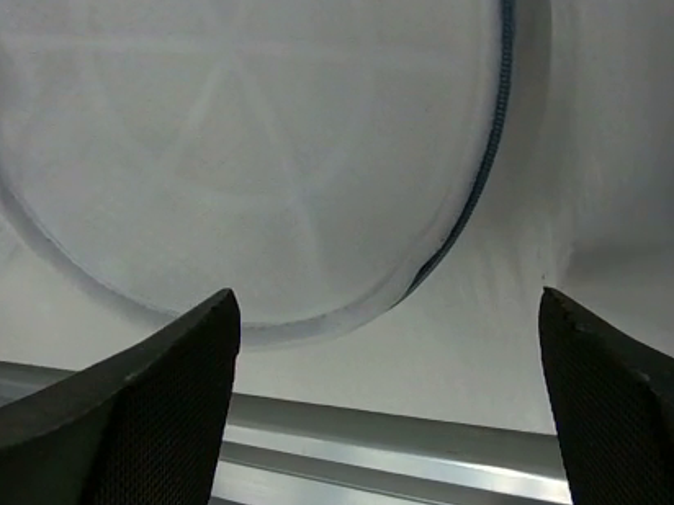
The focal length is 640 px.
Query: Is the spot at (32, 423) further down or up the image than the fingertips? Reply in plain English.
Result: The spot at (32, 423) is further down in the image.
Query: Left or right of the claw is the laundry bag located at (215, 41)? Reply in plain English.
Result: Relative to the gripper, the laundry bag is on the left.
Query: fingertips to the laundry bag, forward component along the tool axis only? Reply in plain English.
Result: Measured along the approach axis, the fingertips are short of the laundry bag by 7.0 cm.
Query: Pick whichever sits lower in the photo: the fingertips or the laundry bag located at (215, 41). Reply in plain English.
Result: In the photo, the fingertips appear lower than the laundry bag located at (215, 41).
